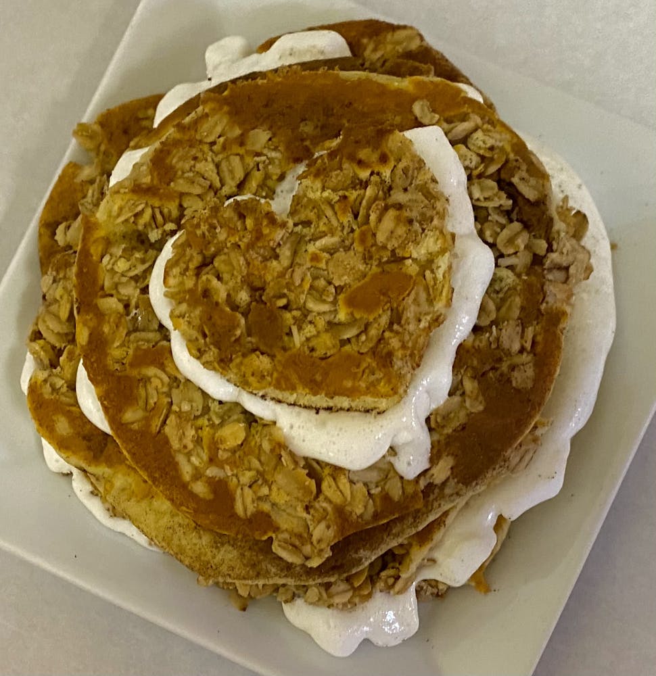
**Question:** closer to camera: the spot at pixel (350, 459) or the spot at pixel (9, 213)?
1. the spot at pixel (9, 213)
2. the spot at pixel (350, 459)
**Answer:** 2

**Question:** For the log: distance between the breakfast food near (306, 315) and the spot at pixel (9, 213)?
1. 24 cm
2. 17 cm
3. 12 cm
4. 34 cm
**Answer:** 2

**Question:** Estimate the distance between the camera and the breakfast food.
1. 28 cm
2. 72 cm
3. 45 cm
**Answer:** 1

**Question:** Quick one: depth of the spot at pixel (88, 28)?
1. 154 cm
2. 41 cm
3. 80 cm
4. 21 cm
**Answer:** 2

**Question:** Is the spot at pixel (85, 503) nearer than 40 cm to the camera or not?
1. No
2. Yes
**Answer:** 2

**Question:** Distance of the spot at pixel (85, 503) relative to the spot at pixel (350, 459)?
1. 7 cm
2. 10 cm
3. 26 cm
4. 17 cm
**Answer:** 2

